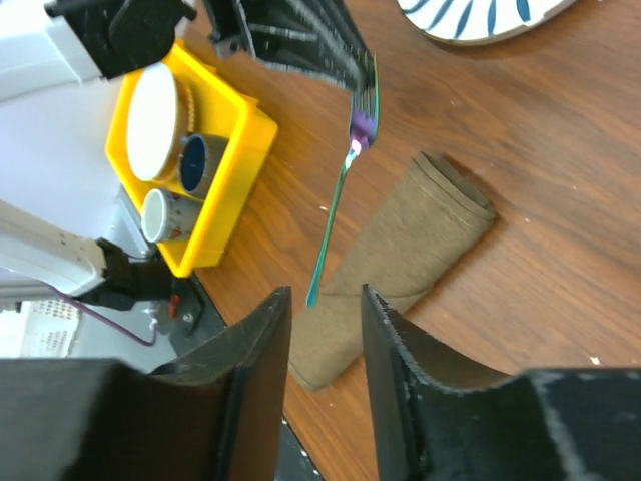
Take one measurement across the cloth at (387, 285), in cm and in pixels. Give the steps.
Physical size ≈ 7.7 cm
Opposite edges: (349, 250), (411, 306)
Size in the image = √((411 - 349)² + (306 - 250)²) = 84 px
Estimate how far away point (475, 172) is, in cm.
32.0
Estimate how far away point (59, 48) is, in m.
0.269
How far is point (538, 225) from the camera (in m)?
0.287
